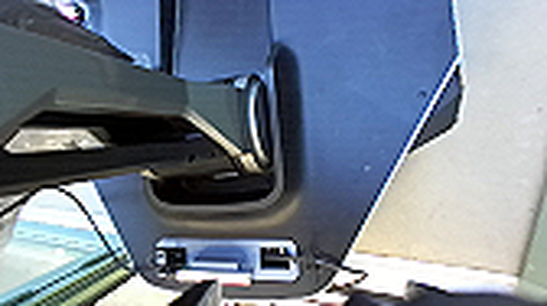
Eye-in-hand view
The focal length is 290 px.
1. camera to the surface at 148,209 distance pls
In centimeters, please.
around 47 cm
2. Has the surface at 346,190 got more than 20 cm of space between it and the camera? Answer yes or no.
yes
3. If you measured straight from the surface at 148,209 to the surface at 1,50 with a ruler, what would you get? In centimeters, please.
around 38 cm
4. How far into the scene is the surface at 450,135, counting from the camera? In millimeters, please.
around 604 mm
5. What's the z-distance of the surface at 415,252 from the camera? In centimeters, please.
around 66 cm
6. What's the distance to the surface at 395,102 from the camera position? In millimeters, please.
around 363 mm
